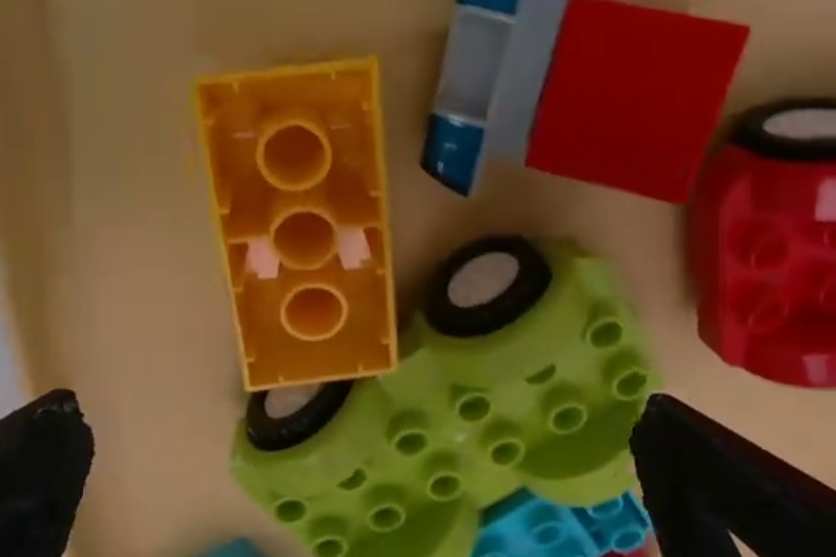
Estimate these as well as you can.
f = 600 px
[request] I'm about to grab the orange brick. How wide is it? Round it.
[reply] about 0.03 metres
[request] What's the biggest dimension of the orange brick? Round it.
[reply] about 0.06 metres
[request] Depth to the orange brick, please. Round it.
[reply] about 0.12 metres
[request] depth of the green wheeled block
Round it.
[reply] about 0.14 metres
